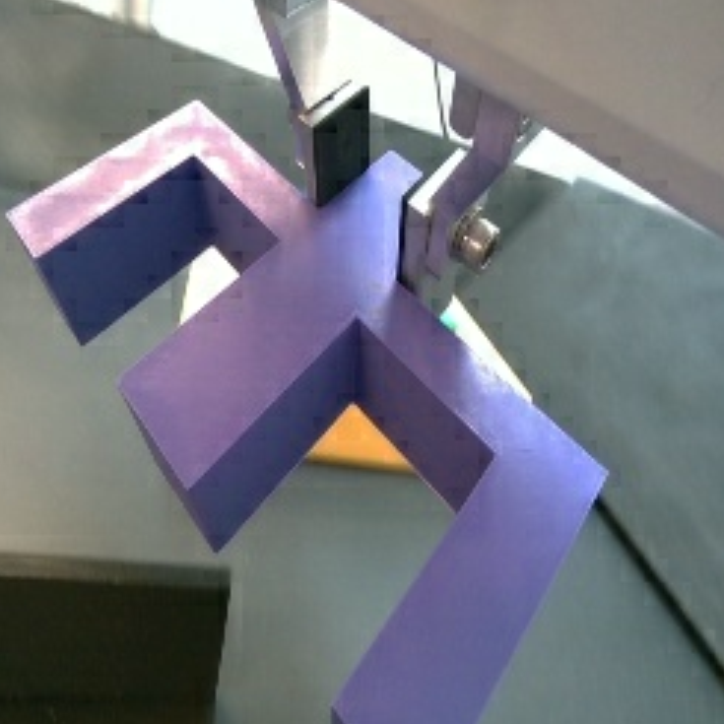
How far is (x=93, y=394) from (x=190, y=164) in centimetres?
18.2

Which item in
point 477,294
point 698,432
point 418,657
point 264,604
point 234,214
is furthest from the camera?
point 477,294

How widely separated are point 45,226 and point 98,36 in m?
0.42

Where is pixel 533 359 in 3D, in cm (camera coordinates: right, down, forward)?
(17.4, -0.2, 47.1)

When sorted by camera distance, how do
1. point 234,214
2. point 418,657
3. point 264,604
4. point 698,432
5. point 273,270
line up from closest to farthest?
point 418,657
point 273,270
point 234,214
point 264,604
point 698,432

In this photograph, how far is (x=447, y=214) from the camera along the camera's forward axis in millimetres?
108

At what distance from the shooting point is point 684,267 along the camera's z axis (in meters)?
0.42

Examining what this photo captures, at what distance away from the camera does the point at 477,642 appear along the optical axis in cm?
8.3

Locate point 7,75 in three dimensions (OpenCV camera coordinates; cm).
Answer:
(-34.1, -20.7, 43.5)

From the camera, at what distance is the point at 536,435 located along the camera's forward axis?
0.343 ft

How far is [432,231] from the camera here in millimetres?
112

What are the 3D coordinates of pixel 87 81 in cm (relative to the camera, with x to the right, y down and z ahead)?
(-27.5, -21.1, 45.3)

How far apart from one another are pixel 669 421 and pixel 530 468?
319 millimetres

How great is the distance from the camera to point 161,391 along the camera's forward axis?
0.339ft

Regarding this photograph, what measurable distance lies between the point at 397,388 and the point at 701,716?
244mm

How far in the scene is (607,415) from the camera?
0.39 meters

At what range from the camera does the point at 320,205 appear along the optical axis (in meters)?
0.14

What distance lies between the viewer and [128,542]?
0.21 metres

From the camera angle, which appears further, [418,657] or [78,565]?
[78,565]

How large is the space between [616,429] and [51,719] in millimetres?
384

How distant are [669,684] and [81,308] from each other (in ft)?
1.01

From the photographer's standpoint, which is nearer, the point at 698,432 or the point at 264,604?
the point at 264,604

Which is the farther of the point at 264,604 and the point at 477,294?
the point at 477,294
